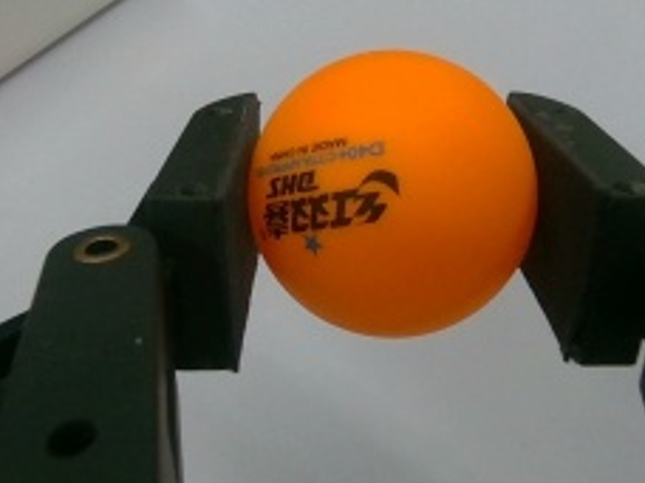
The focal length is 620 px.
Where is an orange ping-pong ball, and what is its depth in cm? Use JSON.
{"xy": [394, 187], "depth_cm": 7.7}
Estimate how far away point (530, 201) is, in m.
0.086
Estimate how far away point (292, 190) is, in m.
0.082
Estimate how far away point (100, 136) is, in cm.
28.7
